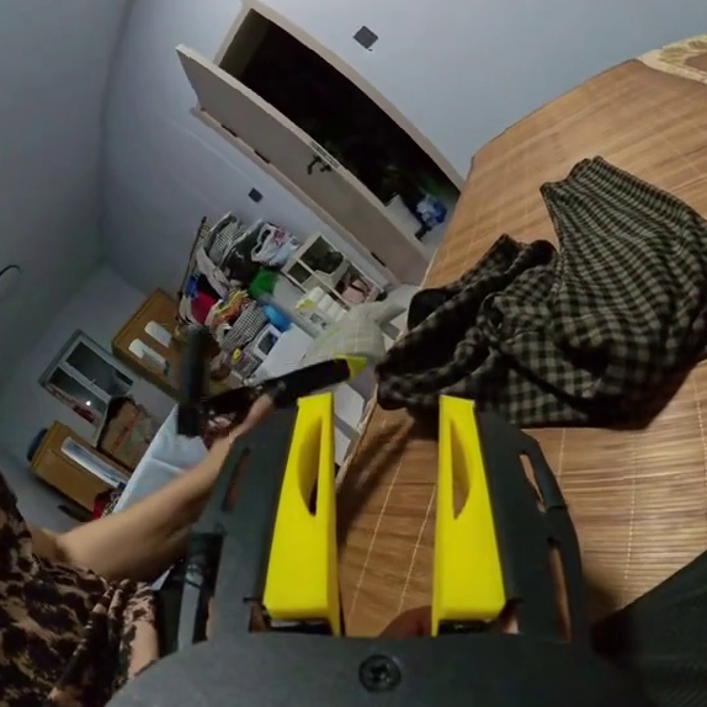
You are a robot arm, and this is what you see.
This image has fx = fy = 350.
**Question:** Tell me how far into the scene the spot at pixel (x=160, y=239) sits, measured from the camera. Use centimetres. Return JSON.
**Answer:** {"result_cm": 385.1}

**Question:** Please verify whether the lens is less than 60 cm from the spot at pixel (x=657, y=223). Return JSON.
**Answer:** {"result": true}

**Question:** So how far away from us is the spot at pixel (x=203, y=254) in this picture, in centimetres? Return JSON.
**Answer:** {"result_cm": 302.4}

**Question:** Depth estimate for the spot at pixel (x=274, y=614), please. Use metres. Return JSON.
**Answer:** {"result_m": 0.054}

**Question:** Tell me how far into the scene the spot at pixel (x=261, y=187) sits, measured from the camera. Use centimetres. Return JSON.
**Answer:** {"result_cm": 275.3}

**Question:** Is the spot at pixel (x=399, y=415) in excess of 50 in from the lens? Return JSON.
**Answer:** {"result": false}

